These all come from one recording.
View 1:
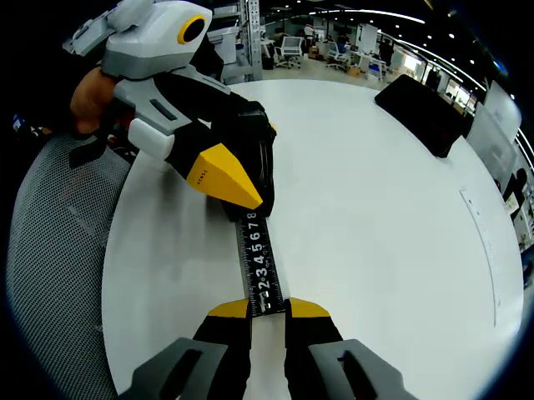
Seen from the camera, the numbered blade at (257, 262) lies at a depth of 119mm.
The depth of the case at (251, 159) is 121mm.
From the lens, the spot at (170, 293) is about 131mm away.
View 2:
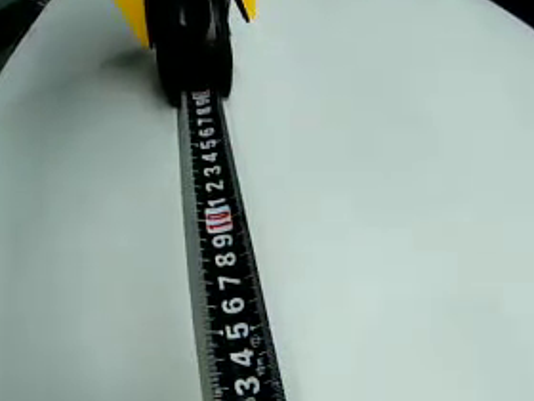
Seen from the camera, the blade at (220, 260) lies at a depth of 160mm.
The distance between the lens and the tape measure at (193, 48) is 226mm.
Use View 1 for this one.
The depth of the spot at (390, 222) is 159mm.
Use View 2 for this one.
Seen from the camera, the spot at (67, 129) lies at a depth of 240mm.
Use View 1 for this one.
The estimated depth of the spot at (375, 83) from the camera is 2606mm.
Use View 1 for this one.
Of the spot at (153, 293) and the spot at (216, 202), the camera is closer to the spot at (153, 293).
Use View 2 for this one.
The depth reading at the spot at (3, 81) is 305mm.
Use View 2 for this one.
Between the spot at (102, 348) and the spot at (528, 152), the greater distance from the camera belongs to the spot at (528, 152).
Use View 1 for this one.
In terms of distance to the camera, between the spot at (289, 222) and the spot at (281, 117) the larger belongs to the spot at (281, 117).
